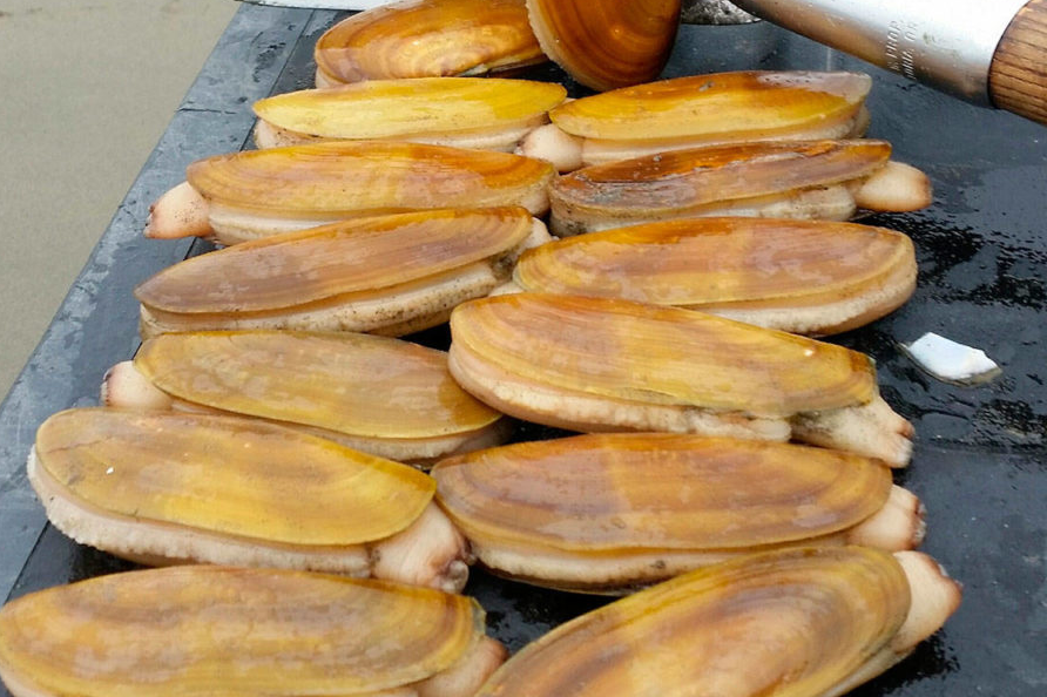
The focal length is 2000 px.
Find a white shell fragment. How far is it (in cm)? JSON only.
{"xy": [951, 360], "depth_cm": 59.2}
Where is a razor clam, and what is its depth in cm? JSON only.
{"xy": [244, 641], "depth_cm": 50.3}
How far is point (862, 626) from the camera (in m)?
0.499
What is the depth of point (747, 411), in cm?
54.6
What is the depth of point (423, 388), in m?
0.567
